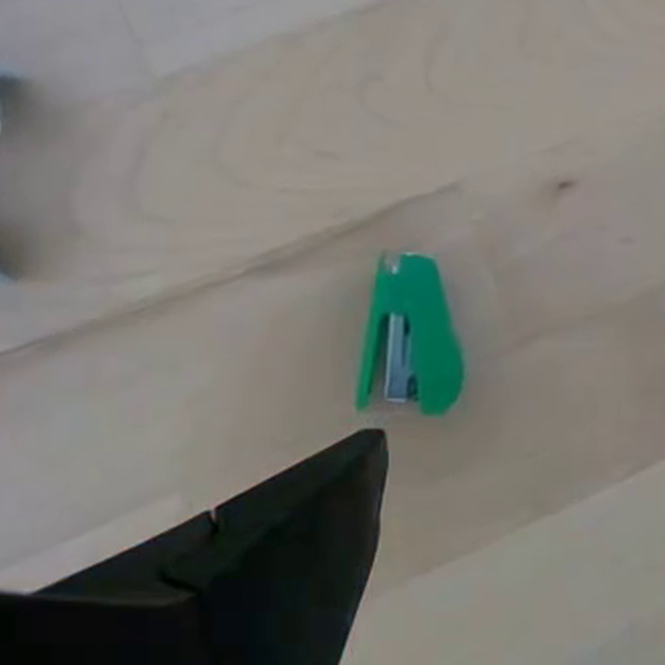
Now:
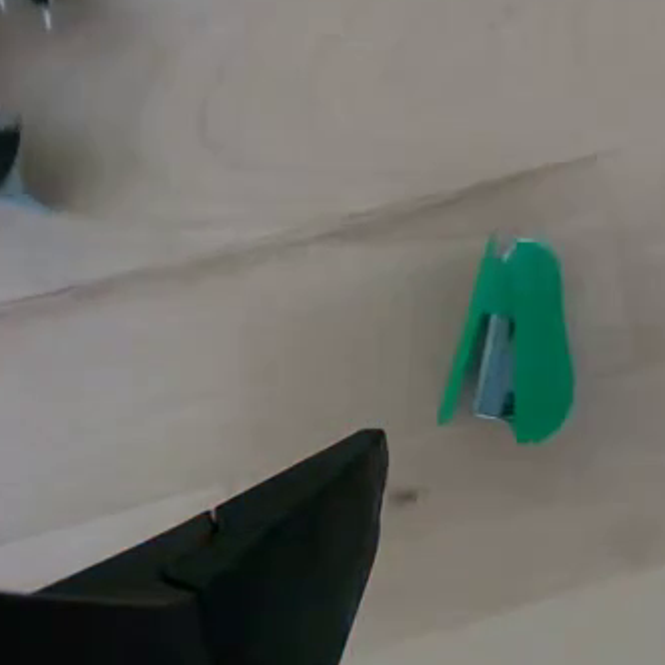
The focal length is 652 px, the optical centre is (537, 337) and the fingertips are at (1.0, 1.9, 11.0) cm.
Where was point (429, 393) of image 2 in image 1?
[345, 388]
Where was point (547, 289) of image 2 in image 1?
[433, 291]
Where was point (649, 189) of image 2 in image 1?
[506, 202]
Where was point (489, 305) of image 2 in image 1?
[386, 309]
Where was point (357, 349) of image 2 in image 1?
[282, 361]
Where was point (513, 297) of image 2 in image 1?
[405, 301]
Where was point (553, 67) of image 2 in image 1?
[416, 116]
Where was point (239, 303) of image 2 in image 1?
[179, 336]
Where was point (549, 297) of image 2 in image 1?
[435, 297]
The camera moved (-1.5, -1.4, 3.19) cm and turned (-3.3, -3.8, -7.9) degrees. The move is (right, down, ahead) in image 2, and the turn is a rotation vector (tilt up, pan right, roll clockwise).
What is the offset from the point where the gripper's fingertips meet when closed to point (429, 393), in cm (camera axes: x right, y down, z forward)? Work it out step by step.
Match in image 1: (345, 388)
Lens distortion: small
Corrected for the turn = (345, 388) rotated by (3.3, 3.8, 7.9) degrees = (389, 327)
Parallax in y = 327 - 393 = -66 px
Pixels from centre = 327 - 337 = -10 px
Depth = (focal length * move down - pixels from centre * move ahead) / parallax = (652 * (-1.4) - (-10) * 3.19) / (-66) = (-912.8 - (-31.9)) / (-66) = -880.9 / (-66) = 13.3 cm
Right of the camera = (x - centre x) * depth / focal length = (429 - 537) * 13.3 / 652 = -2.2 cm
Down from the camera = (y - centre y) * depth / focal length = (393 - 337) * 13.3 / 652 = 1.1 cm
Offset = (right, down, depth) - fingertips = (-2.2, 1.1, 13.3) - (1.0, 1.9, 11.0) = (-3.2, -0.8, 2.3) cm
Between the fingers? no
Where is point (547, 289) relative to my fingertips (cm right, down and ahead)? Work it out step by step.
Match in image 1: (433, 291)
Lens distortion: small
Corrected for the turn = (433, 291) rotated by (3.3, 3.8, 7.9) degrees = (486, 243)
Parallax in x = 486 - 547 = -61 px
Pixels from centre = 486 - 537 = -51 px
Depth = (focal length * move right - pixels from centre * move ahead) / parallax = (652 * (-1.5) - (-51) * 3.19) / (-61) = (-978 - (-162.69)) / (-61) = -815.31 / (-61) = 13.4 cm
Right of the camera = (x - centre x) * depth / focal length = (547 - 537) * 13.4 / 652 = 0.2 cm
Down from the camera = (y - centre y) * depth / focal length = (289 - 337) * 13.4 / 652 = -1.0 cm
Offset = (right, down, depth) - fingertips = (0.2, -1.0, 13.4) - (1.0, 1.9, 11.0) = (-0.8, -2.9, 2.4) cm
Between the fingers? no
